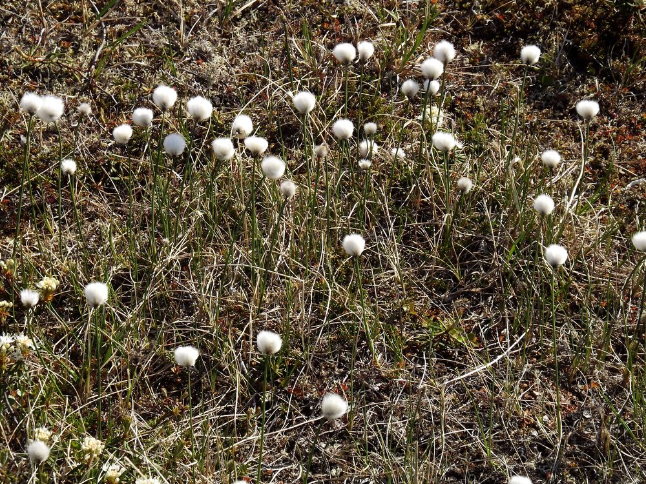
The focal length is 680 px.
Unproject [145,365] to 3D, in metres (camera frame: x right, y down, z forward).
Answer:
(-0.76, 0.53, 2.92)

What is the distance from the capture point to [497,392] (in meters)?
2.94

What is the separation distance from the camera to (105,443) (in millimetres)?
2654

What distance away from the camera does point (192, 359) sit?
2.49 meters

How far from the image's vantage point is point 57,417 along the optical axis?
8.95 feet

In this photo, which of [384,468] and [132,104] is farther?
[132,104]

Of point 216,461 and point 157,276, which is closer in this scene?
point 216,461

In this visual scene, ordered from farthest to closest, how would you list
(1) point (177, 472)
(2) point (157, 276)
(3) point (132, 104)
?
(3) point (132, 104) > (2) point (157, 276) > (1) point (177, 472)

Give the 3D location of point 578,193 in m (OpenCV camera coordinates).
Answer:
(1.37, -0.26, 3.66)

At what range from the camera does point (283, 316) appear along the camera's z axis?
3121 mm

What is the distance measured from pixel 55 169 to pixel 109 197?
0.33 m

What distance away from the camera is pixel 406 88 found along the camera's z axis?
3525mm

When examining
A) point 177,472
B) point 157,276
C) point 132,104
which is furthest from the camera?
point 132,104

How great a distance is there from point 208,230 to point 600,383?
197cm

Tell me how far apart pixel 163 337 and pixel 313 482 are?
3.01 feet

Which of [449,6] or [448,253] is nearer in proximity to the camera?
[448,253]

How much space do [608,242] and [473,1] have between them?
2.00 metres

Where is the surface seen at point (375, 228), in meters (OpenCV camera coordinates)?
(0.27, -0.07, 3.53)

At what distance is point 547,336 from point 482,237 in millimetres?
589

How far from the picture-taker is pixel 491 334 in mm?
3168

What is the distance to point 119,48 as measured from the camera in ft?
13.8

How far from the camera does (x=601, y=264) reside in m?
3.34

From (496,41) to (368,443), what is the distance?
2.81 m
